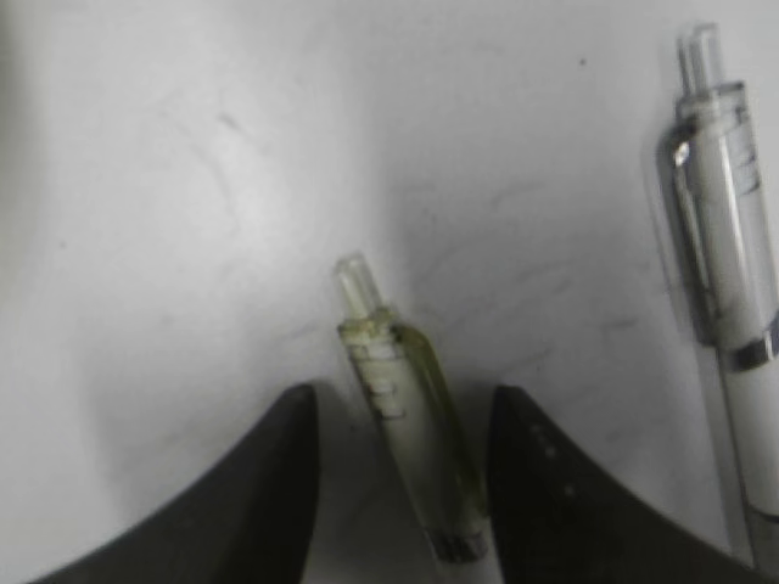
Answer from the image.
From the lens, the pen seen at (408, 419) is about 11.5 centimeters away.
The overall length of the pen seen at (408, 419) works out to 6.6 centimeters.
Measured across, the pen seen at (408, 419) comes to 1.5 centimeters.
